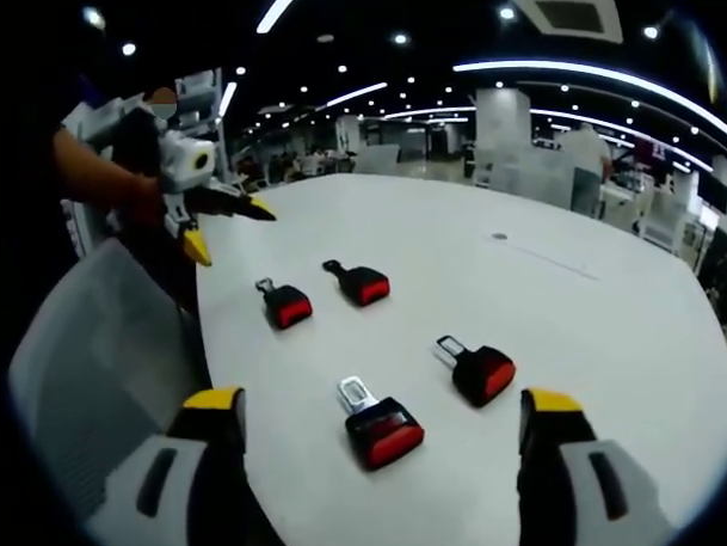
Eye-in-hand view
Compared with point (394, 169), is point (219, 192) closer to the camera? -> yes
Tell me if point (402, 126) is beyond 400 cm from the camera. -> yes
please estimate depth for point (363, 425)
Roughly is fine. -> 16 cm
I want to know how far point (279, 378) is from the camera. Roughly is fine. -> 24 cm
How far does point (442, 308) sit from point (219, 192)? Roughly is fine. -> 35 cm
